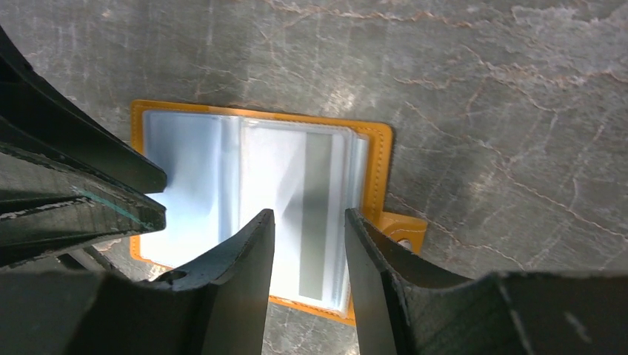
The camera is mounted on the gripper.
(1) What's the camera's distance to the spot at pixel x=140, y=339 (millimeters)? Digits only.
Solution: 40
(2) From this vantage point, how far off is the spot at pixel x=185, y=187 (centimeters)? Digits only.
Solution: 18.8
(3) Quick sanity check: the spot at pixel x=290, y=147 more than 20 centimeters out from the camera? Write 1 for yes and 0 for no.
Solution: 0
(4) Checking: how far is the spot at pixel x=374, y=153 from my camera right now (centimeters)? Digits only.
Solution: 14.9
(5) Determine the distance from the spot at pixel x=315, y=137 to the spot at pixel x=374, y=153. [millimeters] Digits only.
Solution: 31
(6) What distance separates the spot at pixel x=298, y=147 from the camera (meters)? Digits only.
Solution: 0.163
